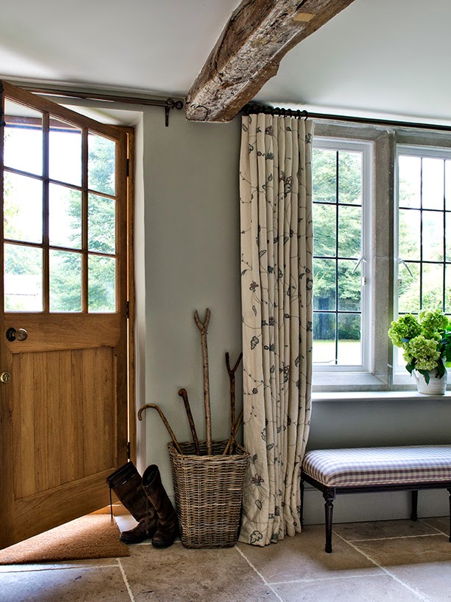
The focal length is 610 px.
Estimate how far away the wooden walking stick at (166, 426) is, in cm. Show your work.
Edge pixels: (137, 413), (181, 450)
Physical size ≈ 31.8 cm
Size in pixels = √((181 − 137)² + (450 − 413)²) = 57 px
Distance = focal length × physical size / size in pixels = 610 × 31.8 / 57 = 340.3 cm
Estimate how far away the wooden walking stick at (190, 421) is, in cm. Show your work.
Edge pixels: (181, 388), (197, 453)
Physical size ≈ 37.3 cm
Size in pixels = √((197 − 181)² + (453 − 388)²) = 67 px
Distance = focal length × physical size / size in pixels = 610 × 37.3 / 67 = 339.6 cm
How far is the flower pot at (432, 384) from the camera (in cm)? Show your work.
Edge pixels: (412, 375), (447, 375)
Physical size ≈ 21.9 cm
Size in pixels = 447 − 412 = 35 px
Distance = focal length × physical size / size in pixels = 610 × 21.9 / 35 = 381.7 cm
